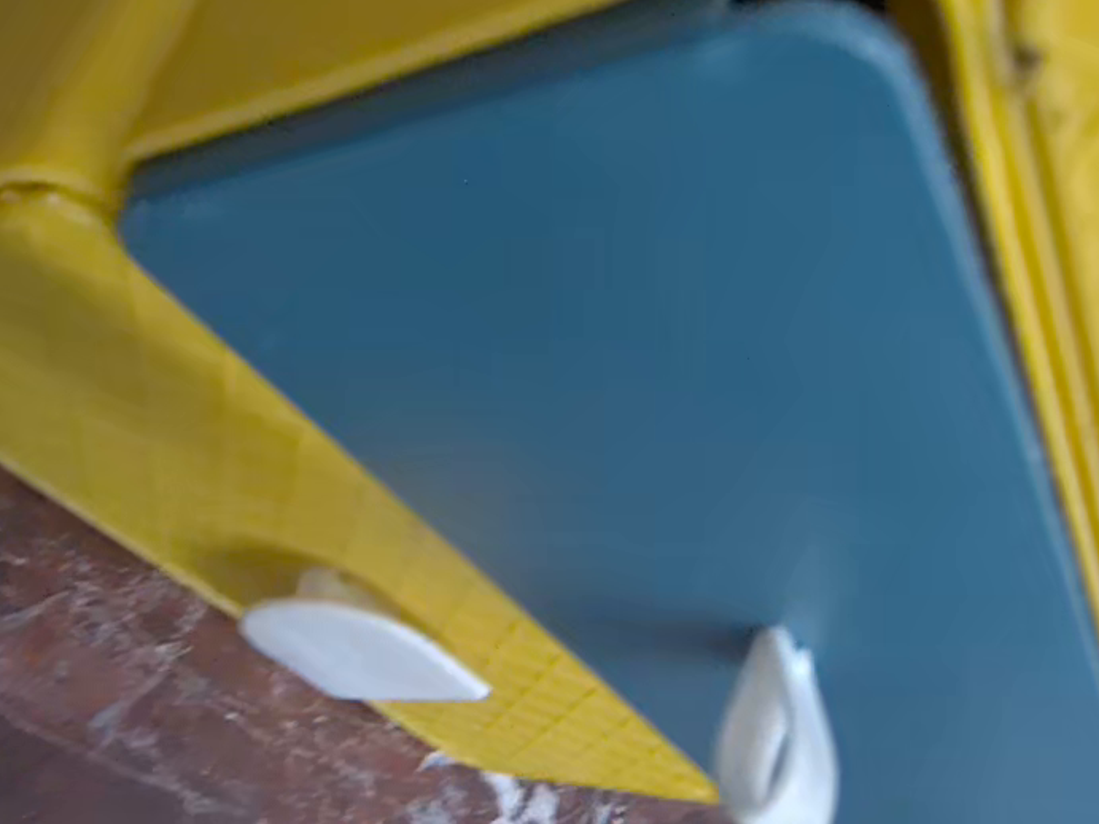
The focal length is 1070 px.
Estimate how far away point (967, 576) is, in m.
0.110
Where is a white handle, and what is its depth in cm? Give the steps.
Location: (773, 746)
Edges: (718, 744), (835, 744)
Size in pixels = 835 − 718 = 117 px
Real size ≈ 1.5 cm
Distance = focal length × real size ÷ size in pixels = 1070 × 1.5 ÷ 117 = 13.7 cm
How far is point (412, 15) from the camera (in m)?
0.076
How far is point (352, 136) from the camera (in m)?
0.078
